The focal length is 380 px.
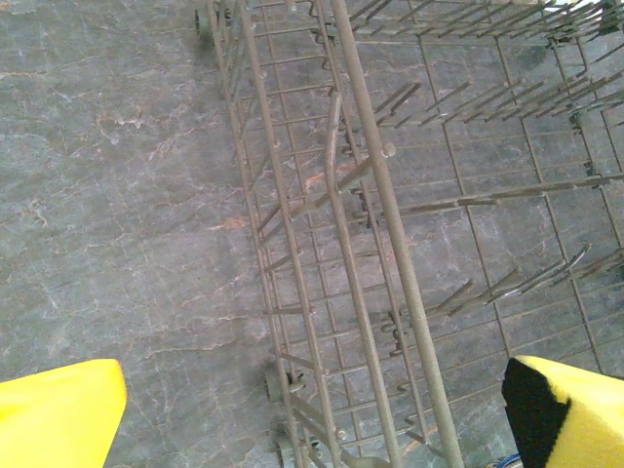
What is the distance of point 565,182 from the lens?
47.0 cm

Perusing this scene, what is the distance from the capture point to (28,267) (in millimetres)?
292

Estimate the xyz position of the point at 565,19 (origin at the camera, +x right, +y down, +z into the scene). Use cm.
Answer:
(36.3, -30.4, 53.6)

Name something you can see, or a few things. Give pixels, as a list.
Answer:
- grey wire dish rack (390, 224)

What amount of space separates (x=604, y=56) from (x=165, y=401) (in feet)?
2.36

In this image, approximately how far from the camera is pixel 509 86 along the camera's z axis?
485mm

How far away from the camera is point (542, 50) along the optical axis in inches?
20.76

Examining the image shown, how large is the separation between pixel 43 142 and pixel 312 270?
253 millimetres

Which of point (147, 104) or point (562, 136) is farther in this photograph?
point (562, 136)

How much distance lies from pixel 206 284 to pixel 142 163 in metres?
0.12

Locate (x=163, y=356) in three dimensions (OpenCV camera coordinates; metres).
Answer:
(-0.116, 0.097, 0.306)

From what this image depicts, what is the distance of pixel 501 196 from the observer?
446mm

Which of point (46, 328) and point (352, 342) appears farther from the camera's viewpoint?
point (352, 342)

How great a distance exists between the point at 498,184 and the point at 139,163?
0.39 metres

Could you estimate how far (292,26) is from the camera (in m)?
0.41

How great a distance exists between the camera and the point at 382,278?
1.241ft

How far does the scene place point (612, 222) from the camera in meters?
0.49

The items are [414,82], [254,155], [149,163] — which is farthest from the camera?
[414,82]
